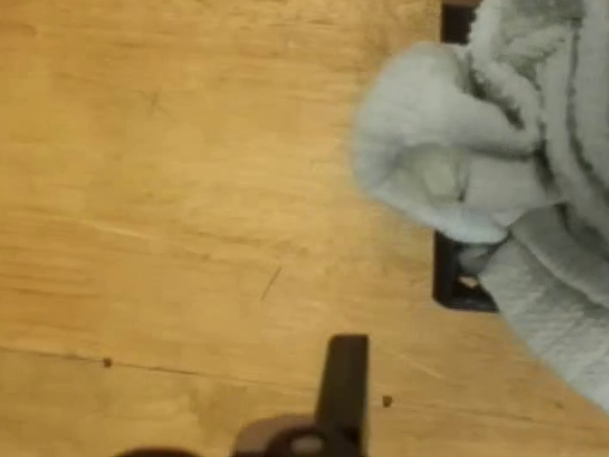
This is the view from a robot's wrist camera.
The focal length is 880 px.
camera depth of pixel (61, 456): 45.9cm
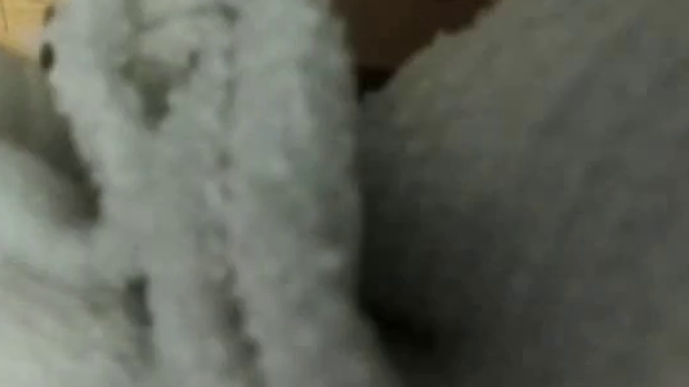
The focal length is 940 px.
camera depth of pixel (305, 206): 9.4cm
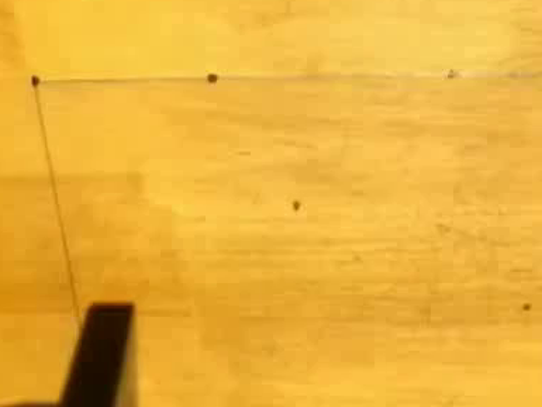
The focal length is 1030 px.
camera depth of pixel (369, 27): 54.1cm
